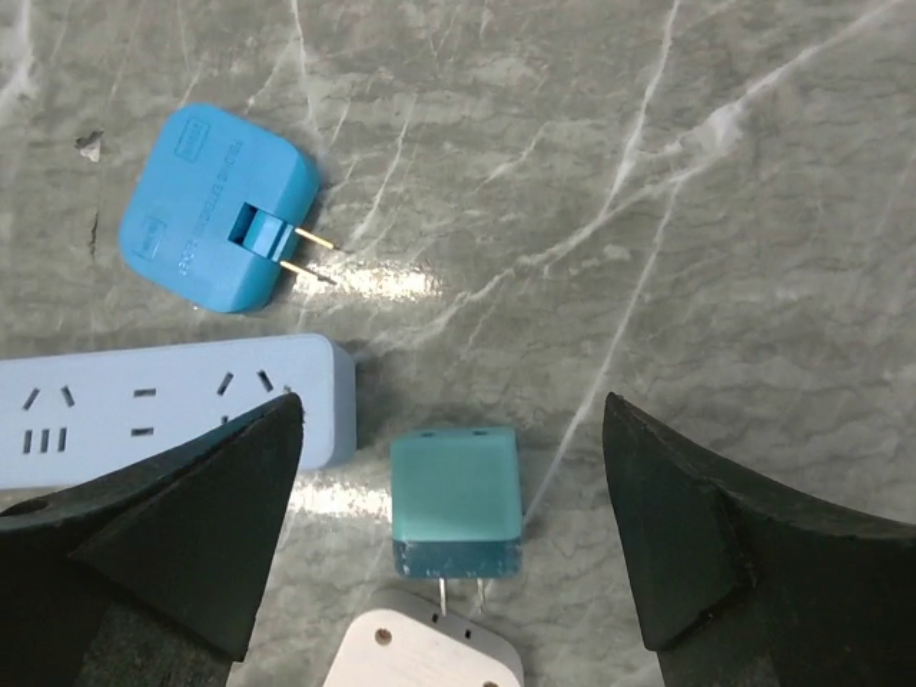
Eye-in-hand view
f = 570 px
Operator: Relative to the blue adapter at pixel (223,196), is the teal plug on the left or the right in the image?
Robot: Right
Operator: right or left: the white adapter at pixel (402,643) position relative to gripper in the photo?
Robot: Left
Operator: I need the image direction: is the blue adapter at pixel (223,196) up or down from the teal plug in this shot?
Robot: Up
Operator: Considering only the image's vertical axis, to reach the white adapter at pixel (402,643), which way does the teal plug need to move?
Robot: Down
